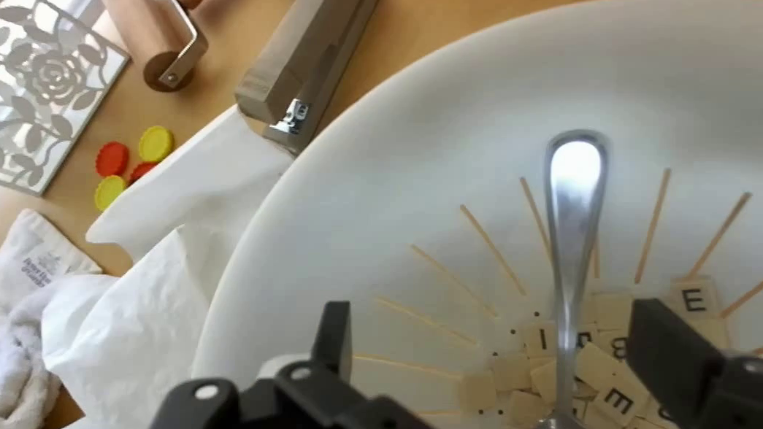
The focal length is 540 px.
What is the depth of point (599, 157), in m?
0.201
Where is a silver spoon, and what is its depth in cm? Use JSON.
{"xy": [576, 158], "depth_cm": 20.3}
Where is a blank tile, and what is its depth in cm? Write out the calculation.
Location: (511, 364)
Edges: (493, 374), (529, 370)
Size in pixels = √((529 - 493)² + (374 - 370)²) = 36 px
Physical size ≈ 1.9 cm
Distance from the camera = focal length × physical size / size in pixels = 540 × 1.9 / 36 = 28.5 cm
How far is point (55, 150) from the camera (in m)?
0.508
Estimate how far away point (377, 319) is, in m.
0.246
